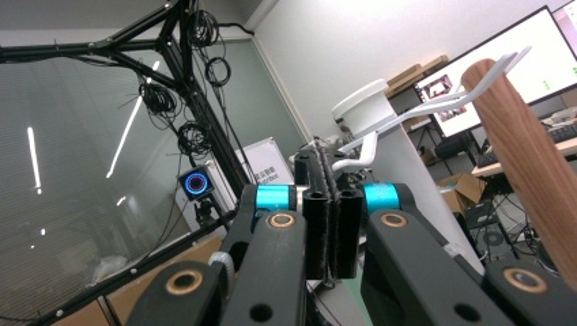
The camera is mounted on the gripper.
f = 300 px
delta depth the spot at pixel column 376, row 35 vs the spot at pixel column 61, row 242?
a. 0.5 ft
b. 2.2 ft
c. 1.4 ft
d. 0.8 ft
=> b
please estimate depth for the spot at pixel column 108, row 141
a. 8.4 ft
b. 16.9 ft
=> a
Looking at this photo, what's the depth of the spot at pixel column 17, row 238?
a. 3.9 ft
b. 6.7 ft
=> b
